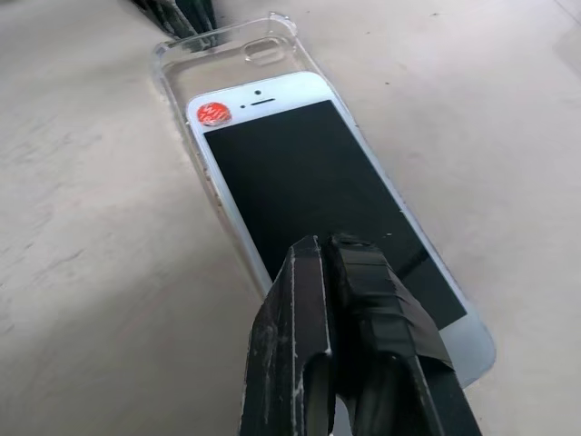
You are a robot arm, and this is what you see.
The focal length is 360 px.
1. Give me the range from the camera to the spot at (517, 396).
11.2 cm.
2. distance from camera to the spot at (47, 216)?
11.1 cm.
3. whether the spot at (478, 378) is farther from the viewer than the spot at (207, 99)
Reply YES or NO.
NO.
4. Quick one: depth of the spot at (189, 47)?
14.3 cm.
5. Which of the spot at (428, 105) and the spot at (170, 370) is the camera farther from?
The spot at (428, 105).
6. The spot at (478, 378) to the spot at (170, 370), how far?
9.5 cm.
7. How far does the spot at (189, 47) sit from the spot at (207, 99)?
2.7 cm.
